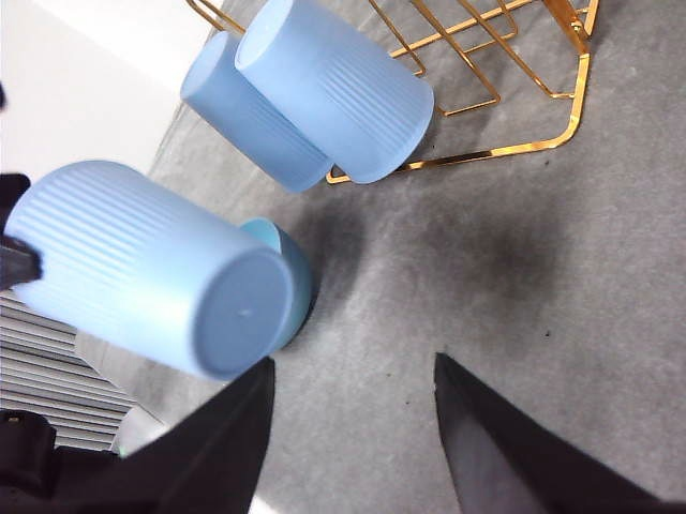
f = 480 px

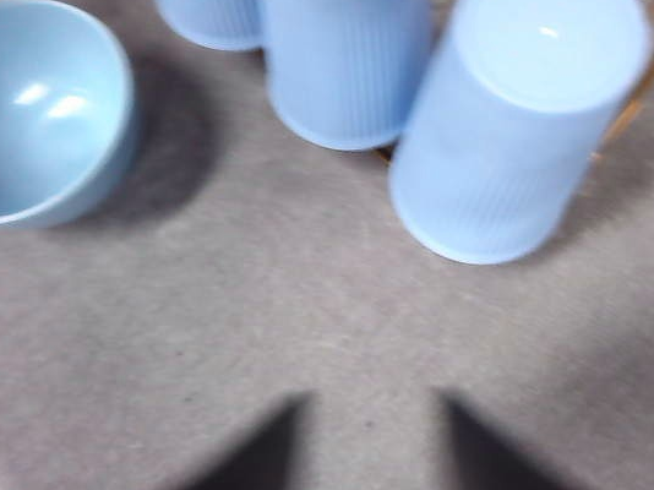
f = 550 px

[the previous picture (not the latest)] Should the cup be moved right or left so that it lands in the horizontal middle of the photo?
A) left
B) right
B)
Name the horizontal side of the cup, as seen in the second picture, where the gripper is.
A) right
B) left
B)
